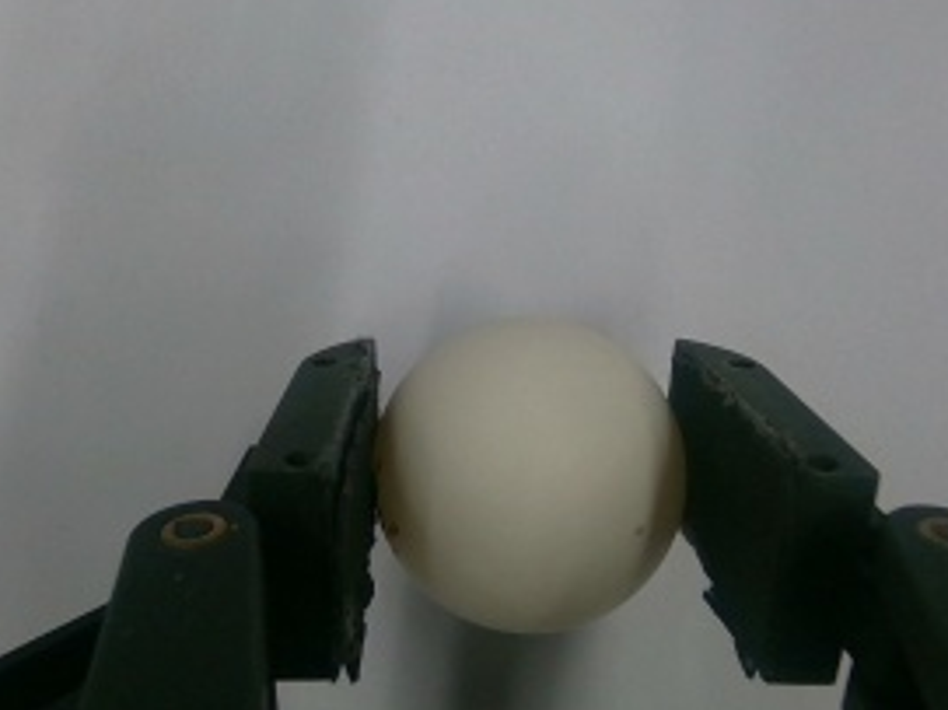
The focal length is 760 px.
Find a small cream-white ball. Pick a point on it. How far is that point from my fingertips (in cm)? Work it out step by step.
Where the fingertips would meet: pixel (523, 404), depth ≈ 11.4 cm
Small cream-white ball: pixel (529, 473), depth ≈ 7.5 cm
Forward = object depth - fingertip depth = 7.5 - 11.4 = -3.9 cm
Right of the fingertips ≈ -0.3 cm
Down from the fingertips ≈ 0.4 cm
Total distance = √(forward² + right² + down²) = √((-3.9)² + (-0.3)² + 0.4²) = 3.9 cm
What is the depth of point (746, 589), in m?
0.076
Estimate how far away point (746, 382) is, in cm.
8.7
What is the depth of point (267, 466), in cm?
7.1
